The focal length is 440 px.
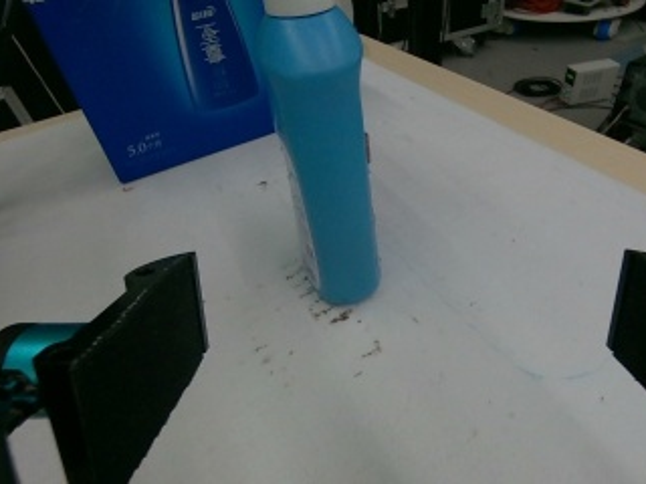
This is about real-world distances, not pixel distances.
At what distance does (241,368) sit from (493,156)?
29.3 centimetres

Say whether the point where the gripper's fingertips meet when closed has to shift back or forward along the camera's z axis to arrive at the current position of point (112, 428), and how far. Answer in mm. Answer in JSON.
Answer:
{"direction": "back", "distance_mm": 43}

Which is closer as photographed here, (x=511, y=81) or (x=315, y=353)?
(x=315, y=353)

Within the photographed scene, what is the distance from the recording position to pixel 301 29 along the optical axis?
0.19 metres

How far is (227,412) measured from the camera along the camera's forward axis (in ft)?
0.81

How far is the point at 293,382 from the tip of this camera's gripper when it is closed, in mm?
163

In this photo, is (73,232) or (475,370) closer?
(475,370)

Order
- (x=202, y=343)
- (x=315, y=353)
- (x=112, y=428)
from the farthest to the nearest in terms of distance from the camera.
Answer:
(x=315, y=353), (x=202, y=343), (x=112, y=428)

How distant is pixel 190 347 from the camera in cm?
9.6

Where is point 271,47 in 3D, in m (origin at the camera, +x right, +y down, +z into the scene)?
(-0.022, -0.085, 0.193)

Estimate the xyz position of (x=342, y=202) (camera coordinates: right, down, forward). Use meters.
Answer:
(0.011, -0.021, 0.234)

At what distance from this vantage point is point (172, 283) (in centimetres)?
8.9

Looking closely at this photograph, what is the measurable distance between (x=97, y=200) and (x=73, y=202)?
24 millimetres

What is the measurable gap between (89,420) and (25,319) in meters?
0.32

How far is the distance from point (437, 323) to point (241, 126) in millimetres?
303

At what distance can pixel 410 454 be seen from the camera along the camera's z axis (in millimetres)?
213

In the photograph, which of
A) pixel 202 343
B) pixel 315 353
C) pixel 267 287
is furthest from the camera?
pixel 267 287

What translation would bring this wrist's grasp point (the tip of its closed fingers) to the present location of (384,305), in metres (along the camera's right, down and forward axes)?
(0.023, 0.033, 0.174)

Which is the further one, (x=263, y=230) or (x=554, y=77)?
(x=554, y=77)

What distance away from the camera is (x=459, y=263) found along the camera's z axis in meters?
0.30

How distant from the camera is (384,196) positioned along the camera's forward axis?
37.5cm

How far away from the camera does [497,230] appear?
0.32 m

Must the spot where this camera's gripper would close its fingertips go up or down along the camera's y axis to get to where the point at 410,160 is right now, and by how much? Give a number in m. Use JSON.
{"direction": "up", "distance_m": 0.086}

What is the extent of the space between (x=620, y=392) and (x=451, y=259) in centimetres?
13.0

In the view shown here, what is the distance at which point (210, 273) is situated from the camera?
33.3 cm

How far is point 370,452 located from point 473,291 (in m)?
0.12

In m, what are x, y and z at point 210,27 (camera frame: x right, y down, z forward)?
(-0.099, -0.192, 0.398)
